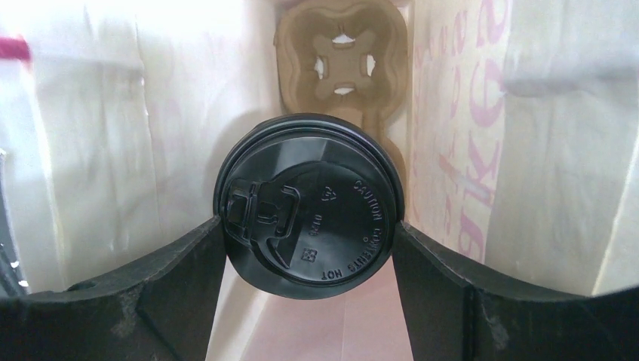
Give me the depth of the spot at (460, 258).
9.6 centimeters
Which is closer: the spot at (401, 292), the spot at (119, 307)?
the spot at (119, 307)
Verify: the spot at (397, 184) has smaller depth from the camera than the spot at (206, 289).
no
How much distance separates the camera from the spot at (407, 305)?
12.1 centimeters
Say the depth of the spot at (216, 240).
12.9 centimeters
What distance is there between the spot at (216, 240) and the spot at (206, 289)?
2.0 centimeters
